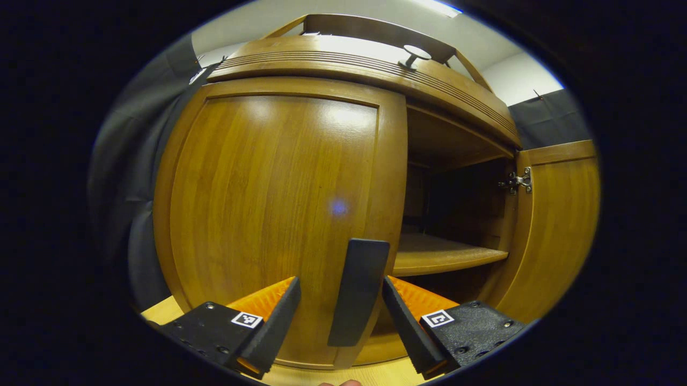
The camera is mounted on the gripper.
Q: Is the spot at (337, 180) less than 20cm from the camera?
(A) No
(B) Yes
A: B
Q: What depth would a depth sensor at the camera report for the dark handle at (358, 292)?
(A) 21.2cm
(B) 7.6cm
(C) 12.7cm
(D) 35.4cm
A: C
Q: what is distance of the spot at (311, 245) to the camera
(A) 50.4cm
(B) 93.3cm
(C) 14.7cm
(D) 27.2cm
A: C
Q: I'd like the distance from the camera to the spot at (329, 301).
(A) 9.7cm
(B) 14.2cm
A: B
